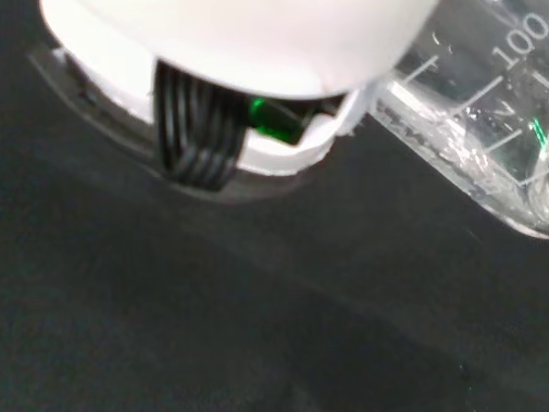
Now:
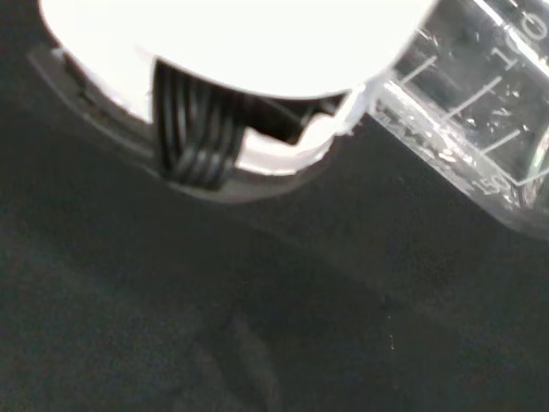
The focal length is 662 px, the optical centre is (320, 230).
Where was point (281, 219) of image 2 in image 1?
[341, 279]
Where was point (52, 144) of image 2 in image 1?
[113, 212]
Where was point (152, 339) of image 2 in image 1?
[206, 410]
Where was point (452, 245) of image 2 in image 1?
[540, 305]
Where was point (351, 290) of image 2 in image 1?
[424, 357]
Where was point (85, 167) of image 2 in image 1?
[143, 233]
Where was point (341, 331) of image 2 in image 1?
[415, 403]
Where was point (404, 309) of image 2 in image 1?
[488, 379]
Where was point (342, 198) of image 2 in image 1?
[408, 256]
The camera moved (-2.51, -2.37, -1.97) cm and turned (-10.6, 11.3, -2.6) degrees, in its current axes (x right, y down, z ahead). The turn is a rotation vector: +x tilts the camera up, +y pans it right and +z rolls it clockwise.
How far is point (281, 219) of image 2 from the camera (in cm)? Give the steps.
In image 1: (341, 279)
Lens distortion: small
Without the rotation = (341, 279) rotated by (10.6, -11.3, 2.6) degrees = (209, 154)
Shift in x = 209 - 281 = -72 px
Pixels from centre = 209 - 320 = -111 px
Depth = (focal length · move right - pixels from centre · move ahead) / shift = (662 · (-2.51) - (-111) · (-1.97)) / (-72) = (-1661.62 - 218.67) / (-72) = -1880.29 / (-72) = 26.1 cm
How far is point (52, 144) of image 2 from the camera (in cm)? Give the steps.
In image 1: (113, 212)
Lens distortion: small
Without the rotation = (113, 212) rotated by (10.6, -11.3, 2.6) degrees = (-46, 66)
Shift in x = -46 - 52 = -98 px
Pixels from centre = -46 - 320 = -366 px
Depth = (focal length · move right - pixels from centre · move ahead) / shift = (662 · (-2.51) - (-366) · (-1.97)) / (-98) = (-1661.62 - 721.02) / (-98) = -2382.64 / (-98) = 24.3 cm
